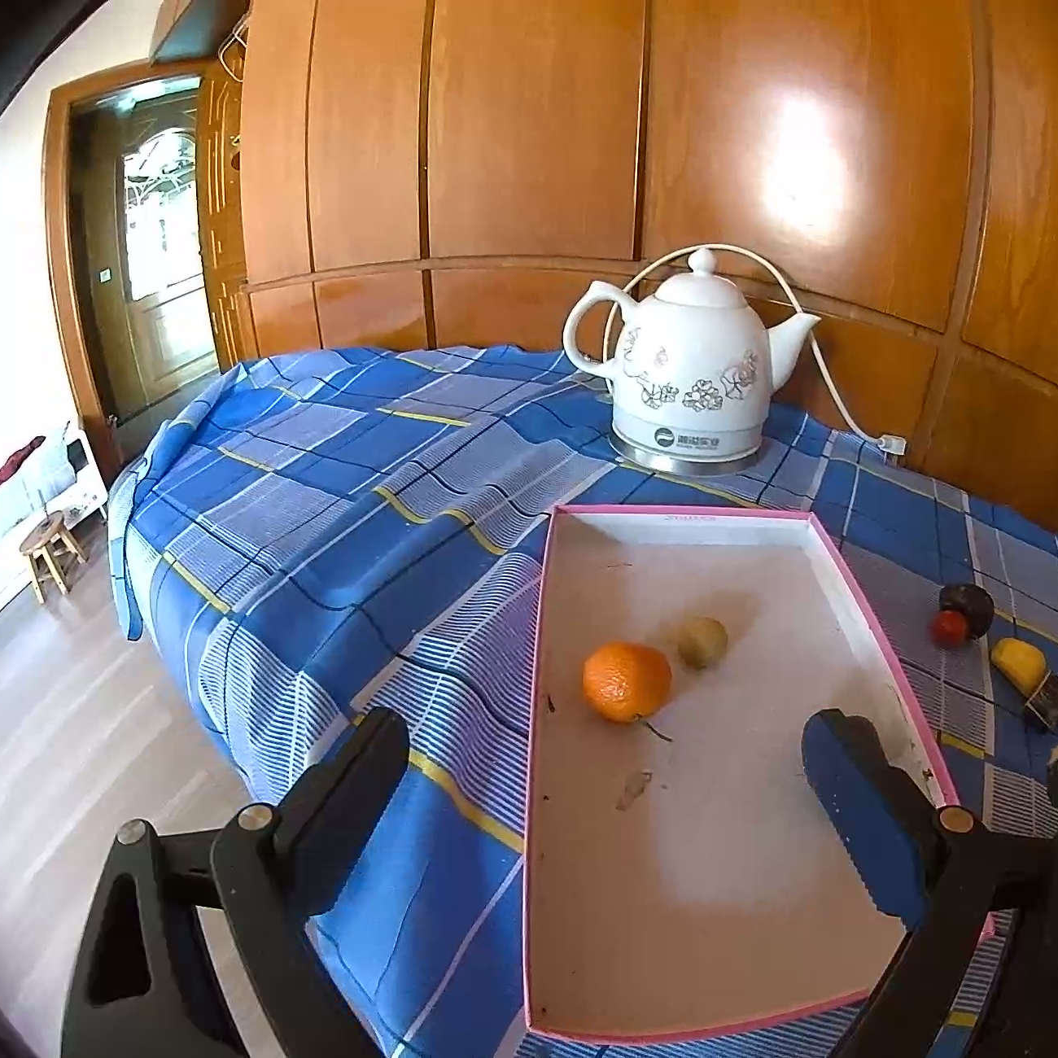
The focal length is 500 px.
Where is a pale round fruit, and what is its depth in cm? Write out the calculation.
Location: (700, 640)
Endpoints: (702, 616), (702, 668)
Apparent size = 668 - 616 = 52 px
Real size ~ 2.8 cm
Distance = focal length * real size / apparent size = 500 * 2.8 / 52 = 26.9 cm
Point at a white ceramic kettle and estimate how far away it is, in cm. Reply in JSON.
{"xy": [696, 369], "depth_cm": 38.4}
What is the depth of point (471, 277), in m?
0.662
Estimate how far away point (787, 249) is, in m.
0.450
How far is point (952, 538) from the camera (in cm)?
38.9
